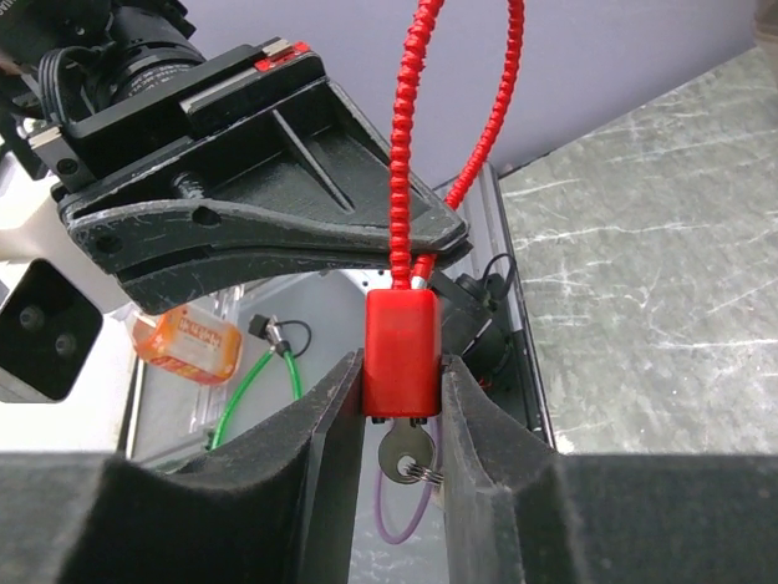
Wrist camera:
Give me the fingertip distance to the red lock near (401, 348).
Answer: Looks like 16 mm.
